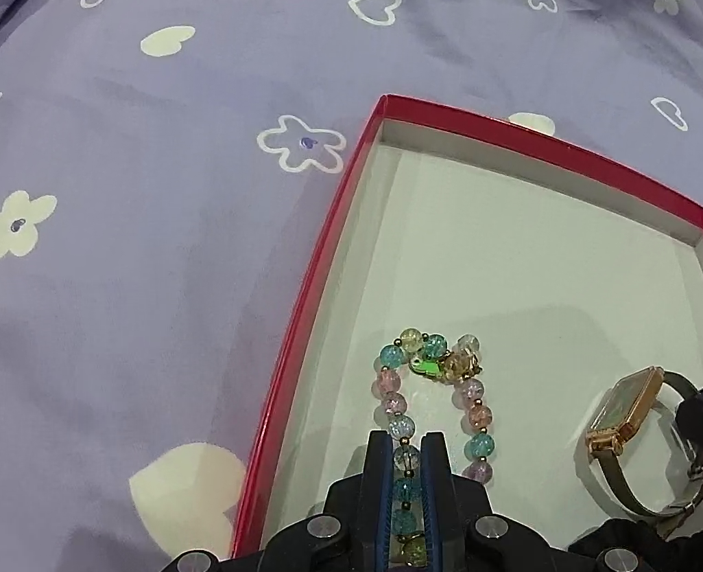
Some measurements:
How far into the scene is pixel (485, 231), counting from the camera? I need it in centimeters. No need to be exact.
Approximately 18 centimeters
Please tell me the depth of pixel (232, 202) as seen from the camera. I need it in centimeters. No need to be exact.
Approximately 17 centimeters
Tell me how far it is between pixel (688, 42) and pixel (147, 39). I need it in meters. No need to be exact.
Approximately 0.46 meters
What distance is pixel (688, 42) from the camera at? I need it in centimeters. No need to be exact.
Approximately 26 centimeters
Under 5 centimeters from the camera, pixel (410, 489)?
No
